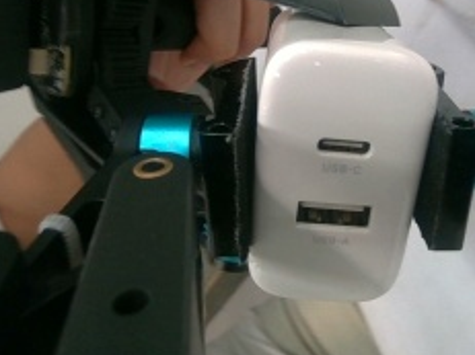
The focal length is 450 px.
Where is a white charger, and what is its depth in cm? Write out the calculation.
Location: (350, 87)
Edge pixels: (258, 149), (418, 177)
Span in the image = √((418 − 258)² + (177 − 149)²) = 162 px
Physical span ≈ 3.2 cm
Distance = focal length × physical span / span in the image = 450 × 3.2 / 162 = 8.9 cm
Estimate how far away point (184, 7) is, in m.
0.18
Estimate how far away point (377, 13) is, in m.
0.09
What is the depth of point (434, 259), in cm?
19.5
